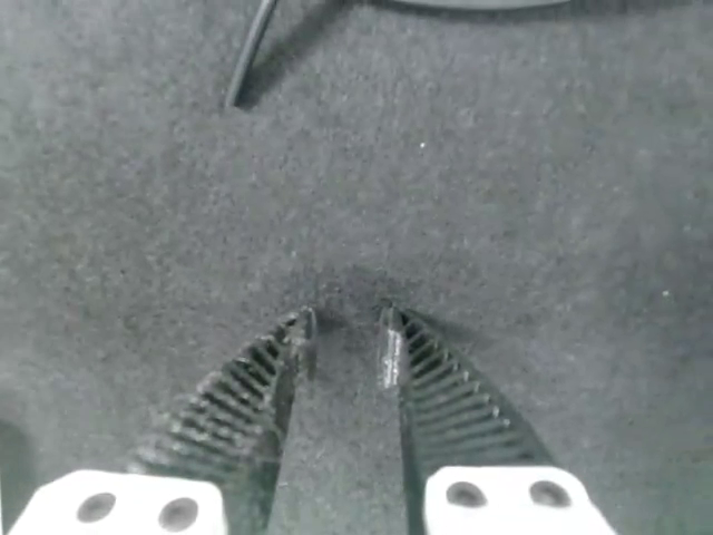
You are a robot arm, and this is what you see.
the spot at pixel column 500, row 84 distance from lens (cm): 10
measured distance the spot at pixel column 130, row 371 to the spot at pixel column 500, row 84 (cm): 11
estimated depth of the spot at pixel column 552, row 134 (cm): 11
